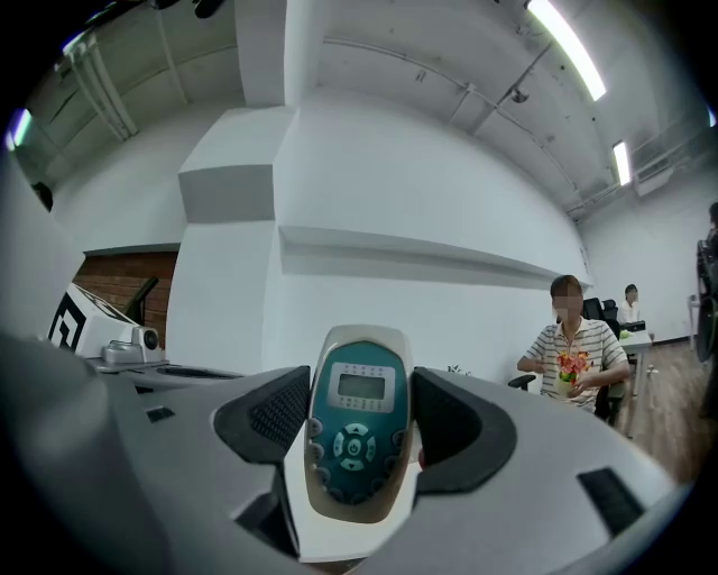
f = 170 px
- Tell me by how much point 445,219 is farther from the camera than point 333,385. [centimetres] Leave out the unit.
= 74.4
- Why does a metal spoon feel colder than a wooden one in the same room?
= Metal conducts heat away from your hand faster than wood does.
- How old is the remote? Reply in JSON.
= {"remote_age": null, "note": "can't tell from the photo"}
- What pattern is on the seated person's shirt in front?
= The shirt has horizontal stripes.
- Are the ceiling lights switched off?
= No, the ceiling lights are on.
